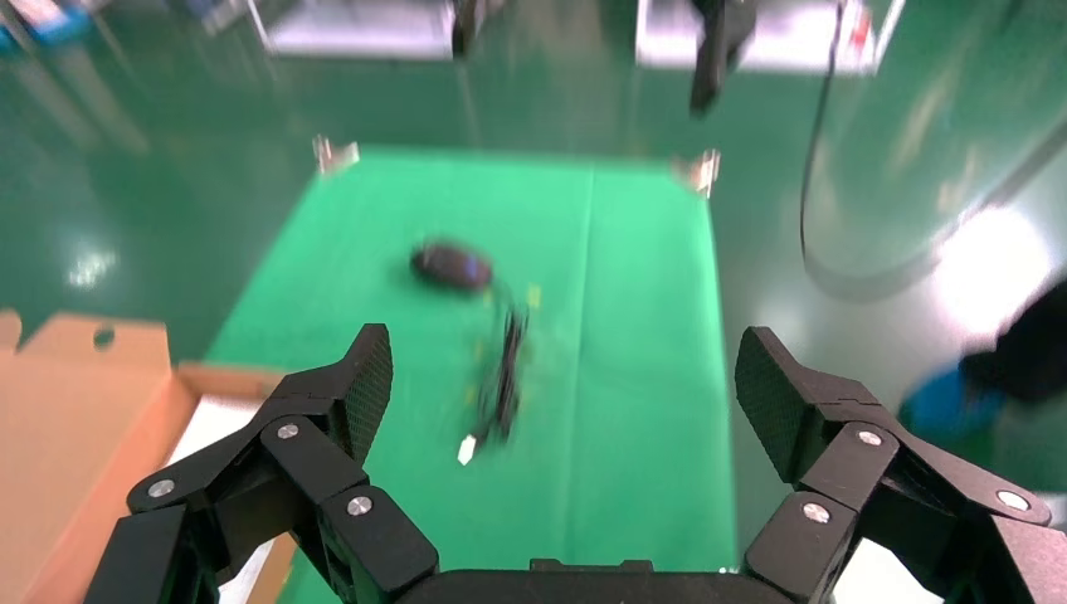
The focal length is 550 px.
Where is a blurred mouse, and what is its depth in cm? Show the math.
Position in the image: (451, 264)
Edges: (411, 254), (491, 277)
Span in the image = √((491 − 411)² + (277 − 254)²) = 83 px
True span ≈ 9.7 cm
Distance from the camera = focal length × true span / span in the image = 550 × 9.7 / 83 = 64.3 cm
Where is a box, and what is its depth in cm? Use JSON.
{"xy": [88, 403], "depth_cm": 50.1}
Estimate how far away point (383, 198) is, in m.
0.734
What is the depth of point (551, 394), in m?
0.552
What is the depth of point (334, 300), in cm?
63.5
